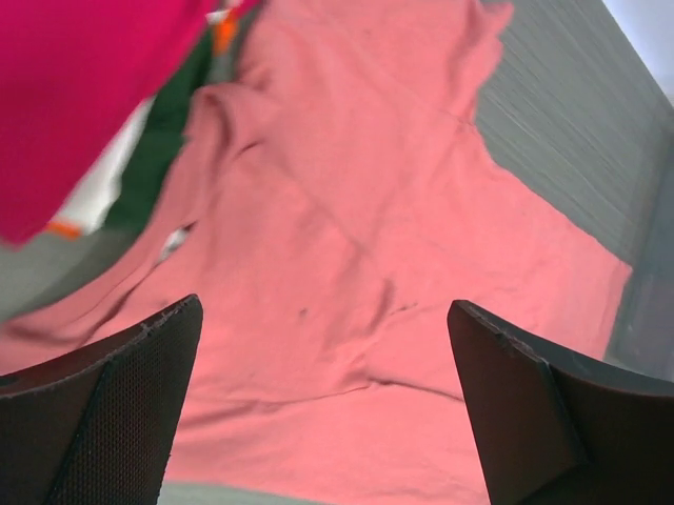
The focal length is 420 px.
How far away does the point at (139, 283) sit from the point where this was shot?

269 millimetres

Depth reading at the point at (527, 95)?

446 millimetres

How distant is the point at (197, 410) from the point at (139, 283)?

103 millimetres

Along the viewing direction, how far away is the point at (197, 410)?

298 millimetres

